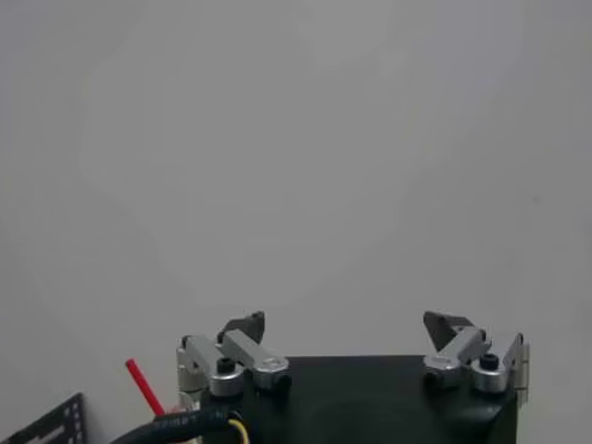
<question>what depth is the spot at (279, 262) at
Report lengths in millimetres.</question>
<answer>626 mm</answer>
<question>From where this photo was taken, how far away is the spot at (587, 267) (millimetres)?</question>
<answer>511 mm</answer>
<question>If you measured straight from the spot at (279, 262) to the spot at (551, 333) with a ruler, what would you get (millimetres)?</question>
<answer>405 mm</answer>
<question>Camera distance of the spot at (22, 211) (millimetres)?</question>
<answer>741 mm</answer>
